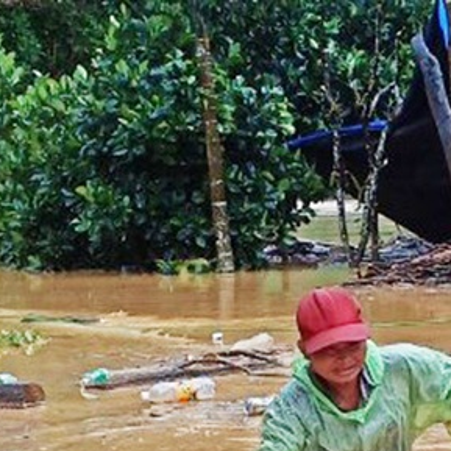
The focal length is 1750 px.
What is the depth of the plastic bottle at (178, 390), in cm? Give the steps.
Opposite edges: (141, 396), (215, 387)
Physical size ≈ 37.6 cm
Apparent size = √((215 − 141)² + (396 − 387)²) = 75 px
Depth = focal length × physical size / apparent size = 1750 × 37.6 / 75 = 877.3 cm
